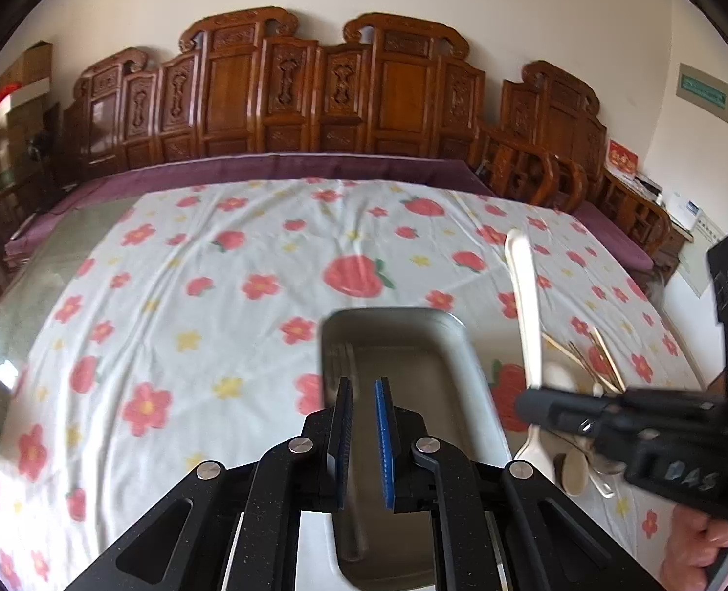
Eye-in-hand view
Seen from the camera, point x=252, y=141 lies at a depth of 1.047 m.
Point x=258, y=152 lies at a distance from point x=197, y=428 of about 1.154 m.
In this image, the depth of point x=175, y=489 is roughly 0.053 m.
